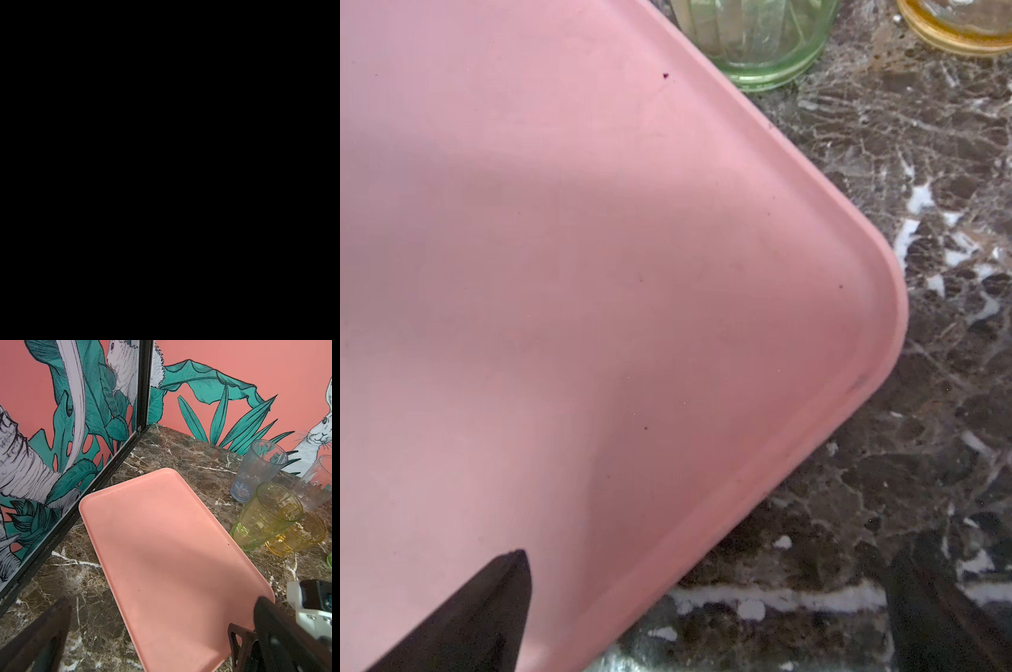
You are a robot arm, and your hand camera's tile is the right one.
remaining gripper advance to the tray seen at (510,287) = 0.082 metres
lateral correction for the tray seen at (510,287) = Left
